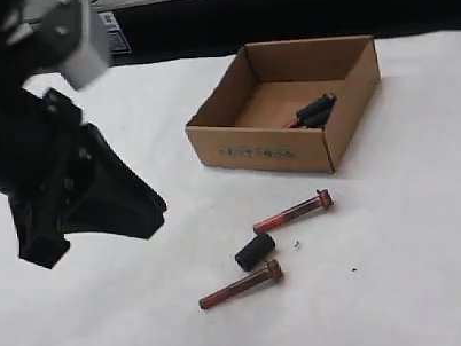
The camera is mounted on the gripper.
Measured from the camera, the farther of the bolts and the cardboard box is the cardboard box.
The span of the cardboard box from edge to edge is seventeen centimetres.
